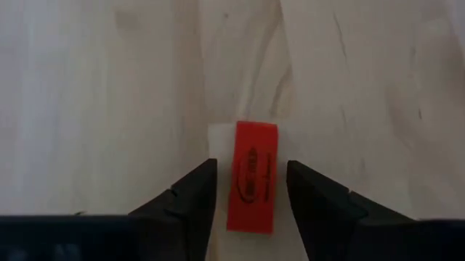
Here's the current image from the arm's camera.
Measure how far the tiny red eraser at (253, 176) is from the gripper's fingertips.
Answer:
0.2 centimeters
